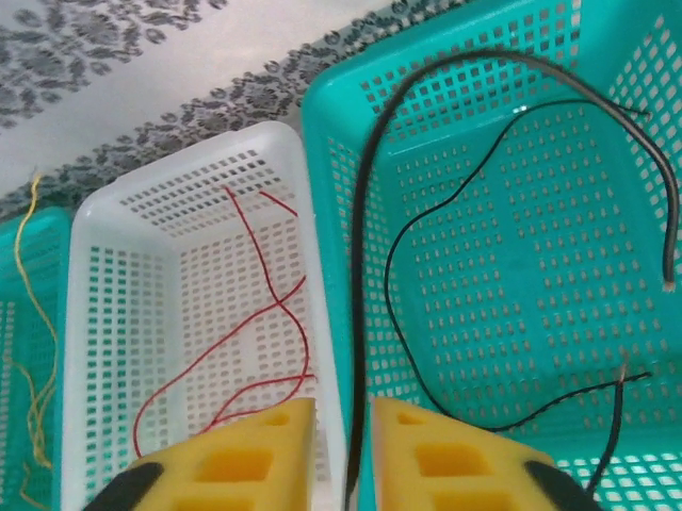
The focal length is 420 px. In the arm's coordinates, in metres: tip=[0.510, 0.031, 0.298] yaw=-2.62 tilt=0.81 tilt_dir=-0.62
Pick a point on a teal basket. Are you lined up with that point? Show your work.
Teal basket: pixel (526, 286)
Going straight down, the gripper lands at: (479, 385)
Gap right in the picture: about 0.044 m
Gap up in the picture: about 0.077 m
Picture right, in the arm's axes = (cos(yaw), sin(yaw)) = (cos(-2.62), sin(-2.62)) = (-0.867, -0.498)
Picture up, in the arm's axes = (-sin(yaw), cos(yaw)) = (0.498, -0.867)
Move = gap right * picture right + gap up * picture up = 0.044 * (-0.867, -0.498) + 0.077 * (0.498, -0.867) = (0.000, -0.089) m
Goal = tip + move = (0.510, 0.031) + (0.000, -0.089) = (0.510, -0.058) m
Length of the move = sqrt(0.000^2 + (-0.089)^2) = 0.089 m
Lined up (within 0.02 m)? 0.089 >= 0.02, so no
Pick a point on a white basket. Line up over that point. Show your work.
White basket: pixel (166, 272)
Going straight down, the gripper lands at: (479, 385)
Gap right in the picture: about -0.330 m
Gap up in the picture: about 0.124 m
Picture right, in the arm's axes = (cos(yaw), sin(yaw)) = (cos(-2.62), sin(-2.62)) = (-0.867, -0.498)
Picture up, in the arm's axes = (-sin(yaw), cos(yaw)) = (0.498, -0.867)
Move = gap right * picture right + gap up * picture up = -0.330 * (-0.867, -0.498) + 0.124 * (0.498, -0.867) = (0.348, 0.057) m
Goal = tip + move = (0.510, 0.031) + (0.348, 0.057) = (0.858, 0.088) m
Length of the move = sqrt(0.348^2 + 0.057^2) = 0.353 m
Lined up before moving (within 0.02 m)? 0.353 >= 0.02, so no
